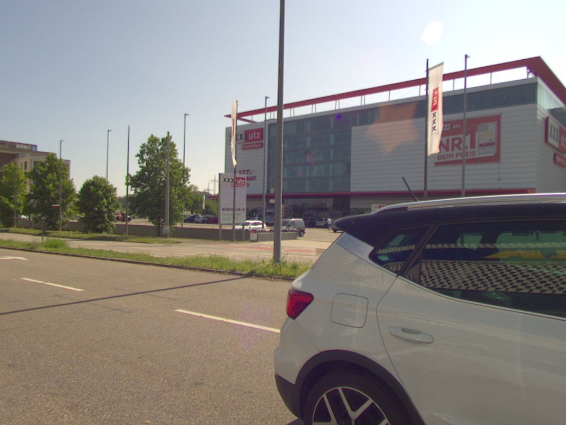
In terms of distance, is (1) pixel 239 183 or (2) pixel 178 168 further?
(2) pixel 178 168

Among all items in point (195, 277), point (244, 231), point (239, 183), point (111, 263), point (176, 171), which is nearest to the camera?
point (195, 277)

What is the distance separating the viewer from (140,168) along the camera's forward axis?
44074 millimetres

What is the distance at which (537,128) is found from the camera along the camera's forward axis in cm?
7798

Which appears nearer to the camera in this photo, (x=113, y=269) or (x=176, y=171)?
(x=113, y=269)

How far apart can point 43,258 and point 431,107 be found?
2188 centimetres

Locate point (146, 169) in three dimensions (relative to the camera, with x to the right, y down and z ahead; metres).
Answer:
(-13.69, -4.19, 45.75)

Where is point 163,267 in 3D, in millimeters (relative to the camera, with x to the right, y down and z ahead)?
(-3430, 1506, 13048)

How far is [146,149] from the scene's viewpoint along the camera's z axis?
151 feet

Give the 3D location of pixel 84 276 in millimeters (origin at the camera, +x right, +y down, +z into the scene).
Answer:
(-4902, 1537, 11225)

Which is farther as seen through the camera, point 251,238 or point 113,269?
point 251,238

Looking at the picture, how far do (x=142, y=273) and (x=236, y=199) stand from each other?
2881 cm

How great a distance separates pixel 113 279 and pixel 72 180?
200 feet

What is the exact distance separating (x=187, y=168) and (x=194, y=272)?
35.9m

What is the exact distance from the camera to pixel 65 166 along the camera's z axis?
2485 inches

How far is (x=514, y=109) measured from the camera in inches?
3123

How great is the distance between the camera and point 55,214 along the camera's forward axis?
203 ft

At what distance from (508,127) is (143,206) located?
6450cm

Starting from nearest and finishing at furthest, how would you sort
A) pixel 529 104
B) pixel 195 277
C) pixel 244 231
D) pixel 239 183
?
pixel 195 277 < pixel 239 183 < pixel 244 231 < pixel 529 104

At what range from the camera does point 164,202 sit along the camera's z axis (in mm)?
44296

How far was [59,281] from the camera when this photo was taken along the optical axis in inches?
410

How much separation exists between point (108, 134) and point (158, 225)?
2547 cm

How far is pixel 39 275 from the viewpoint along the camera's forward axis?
38.7ft
